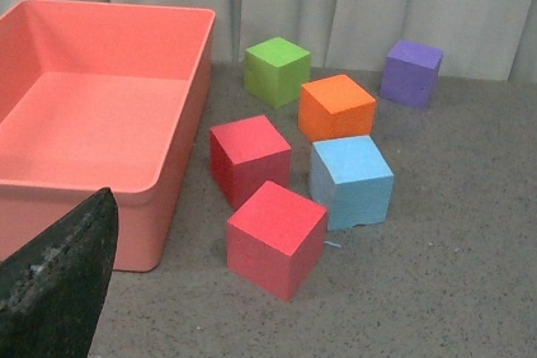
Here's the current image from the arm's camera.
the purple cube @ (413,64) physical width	6.4 cm
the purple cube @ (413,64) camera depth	63.0 cm
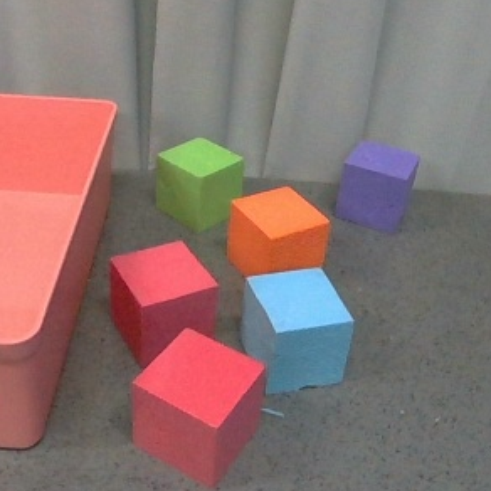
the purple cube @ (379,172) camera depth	63.0 cm
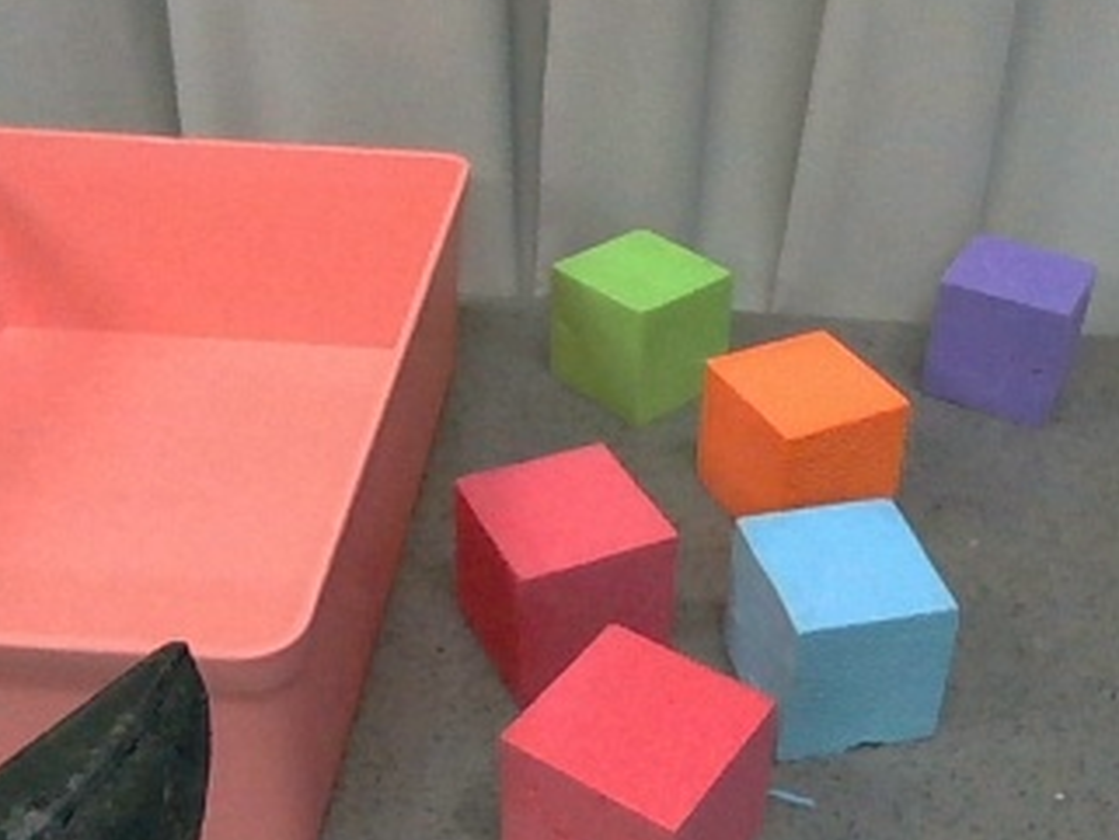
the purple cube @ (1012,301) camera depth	63.1 cm
